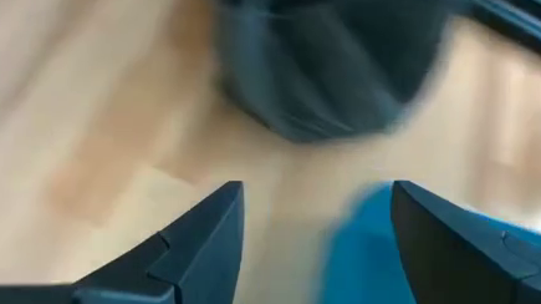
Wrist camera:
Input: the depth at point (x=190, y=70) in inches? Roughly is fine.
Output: Close to 12 inches.
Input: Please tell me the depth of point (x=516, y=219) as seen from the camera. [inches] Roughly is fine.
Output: Depth: 13 inches.
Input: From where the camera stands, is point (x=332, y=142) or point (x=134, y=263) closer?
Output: Pretty sure it's point (x=134, y=263).
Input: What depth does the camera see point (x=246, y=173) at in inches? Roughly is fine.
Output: It's roughly 11 inches from the lens.
